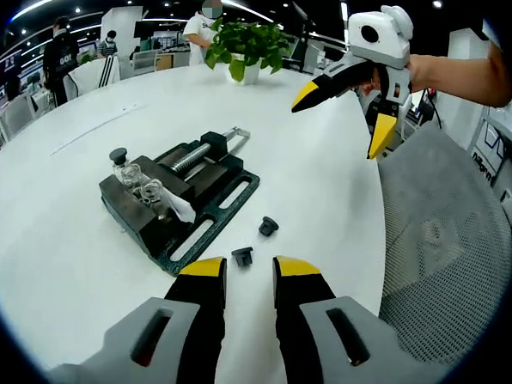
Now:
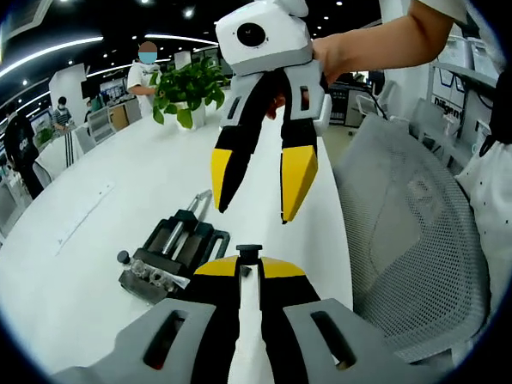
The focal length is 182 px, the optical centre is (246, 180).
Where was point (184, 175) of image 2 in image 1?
[221, 115]
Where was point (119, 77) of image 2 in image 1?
[175, 30]
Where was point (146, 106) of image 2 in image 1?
[197, 56]
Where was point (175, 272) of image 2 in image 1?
[178, 193]
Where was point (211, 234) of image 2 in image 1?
[238, 173]
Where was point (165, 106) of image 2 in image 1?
[220, 53]
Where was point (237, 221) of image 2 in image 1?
[272, 171]
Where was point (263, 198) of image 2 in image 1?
[305, 160]
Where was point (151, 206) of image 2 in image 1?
[175, 131]
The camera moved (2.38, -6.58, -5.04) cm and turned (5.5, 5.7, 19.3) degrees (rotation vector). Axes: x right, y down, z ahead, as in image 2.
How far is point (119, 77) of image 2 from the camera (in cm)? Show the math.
Same point in image 1: (175, 30)
Lens distortion: too large to triangulate
Depth ≈ 422.7 cm
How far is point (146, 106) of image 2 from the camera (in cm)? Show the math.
Same point in image 1: (197, 56)
Lens distortion: too large to triangulate
Depth ≈ 135.7 cm
